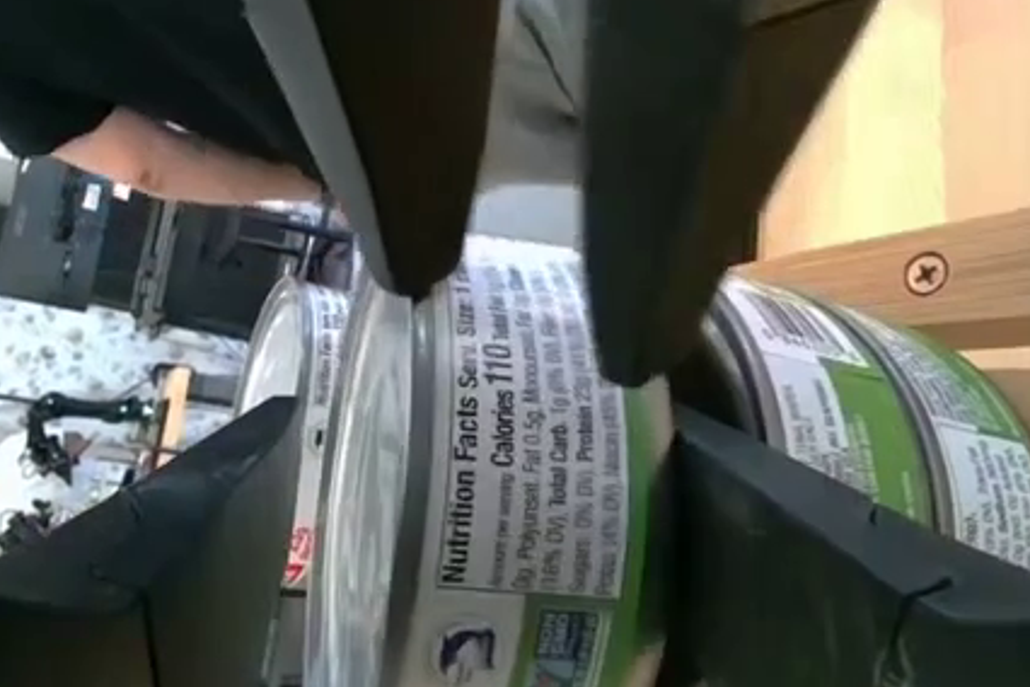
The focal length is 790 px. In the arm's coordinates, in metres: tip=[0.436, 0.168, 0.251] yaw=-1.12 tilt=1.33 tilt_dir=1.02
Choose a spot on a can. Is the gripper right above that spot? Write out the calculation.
Can: pixel (482, 567)
Where the gripper would land: (478, 425)
Offset right in the image ≈ 0.012 m
Offset up in the image ≈ -0.023 m
Image right, in the arm's axes = (cos(yaw), sin(yaw)) = (cos(-1.12), sin(-1.12)) = (0.436, -0.900)
Image up, in the arm's axes = (-sin(yaw), cos(yaw)) = (0.900, 0.436)
Move = offset right × image right + offset up × image up = 0.012 × (0.436, -0.900) + (-0.023) × (0.900, 0.436) = (-0.015, -0.021) m
New position = tip + move = (0.436, 0.168) + (-0.015, -0.021) = (0.421, 0.147) m
Length of the move = √((-0.015)² + (-0.021)²) = 0.026 m
Lined up (within 0.02 m)? 0.026 ≥ 0.02, so no
